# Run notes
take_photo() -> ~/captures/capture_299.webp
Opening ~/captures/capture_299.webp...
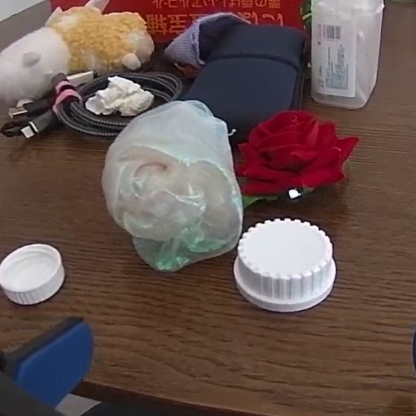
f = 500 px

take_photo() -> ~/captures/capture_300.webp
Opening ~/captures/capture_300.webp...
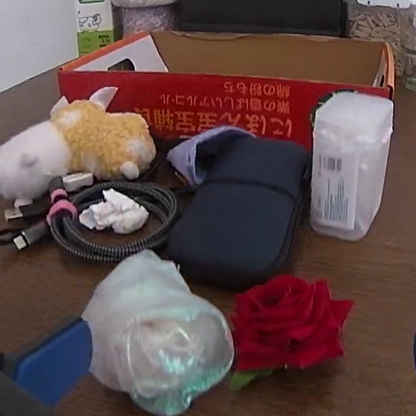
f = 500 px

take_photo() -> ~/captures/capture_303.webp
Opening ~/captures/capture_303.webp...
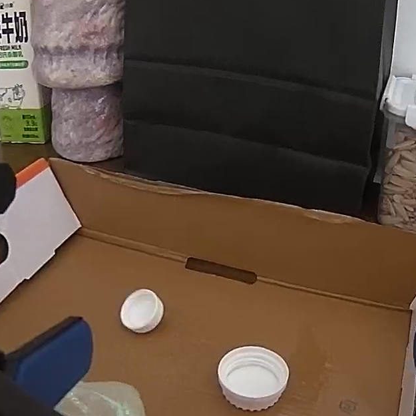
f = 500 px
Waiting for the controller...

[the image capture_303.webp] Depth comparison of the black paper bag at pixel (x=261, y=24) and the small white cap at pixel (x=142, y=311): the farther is the black paper bag.
